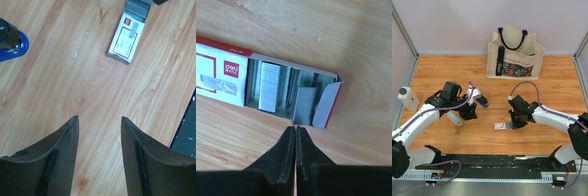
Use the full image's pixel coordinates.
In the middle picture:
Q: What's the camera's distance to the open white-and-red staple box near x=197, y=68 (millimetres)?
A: Around 142 mm.
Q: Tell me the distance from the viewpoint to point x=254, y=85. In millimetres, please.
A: About 143 mm from the camera.
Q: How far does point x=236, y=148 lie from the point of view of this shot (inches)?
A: 8 in or so.
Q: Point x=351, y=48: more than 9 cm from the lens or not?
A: yes
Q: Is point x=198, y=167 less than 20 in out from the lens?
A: yes
